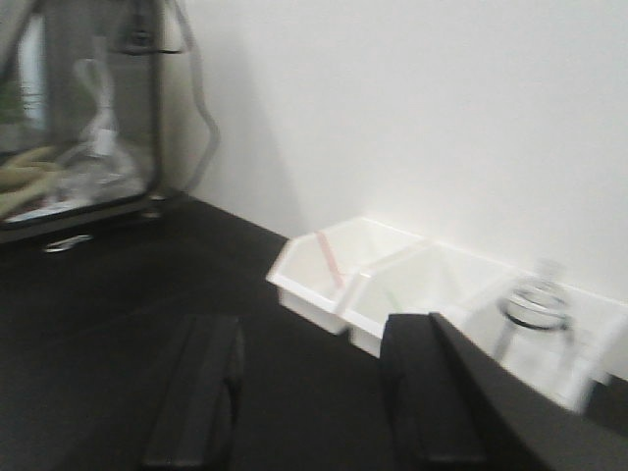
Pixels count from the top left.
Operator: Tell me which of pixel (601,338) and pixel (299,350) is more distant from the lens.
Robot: pixel (299,350)
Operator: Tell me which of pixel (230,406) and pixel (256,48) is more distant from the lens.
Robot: pixel (256,48)
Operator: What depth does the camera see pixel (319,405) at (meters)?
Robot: approx. 0.619 meters
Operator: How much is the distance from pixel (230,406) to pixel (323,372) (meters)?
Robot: approx. 0.611 meters
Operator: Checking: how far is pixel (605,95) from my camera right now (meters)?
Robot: approx. 0.626 meters
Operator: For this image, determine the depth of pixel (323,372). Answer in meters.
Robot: approx. 0.680 meters
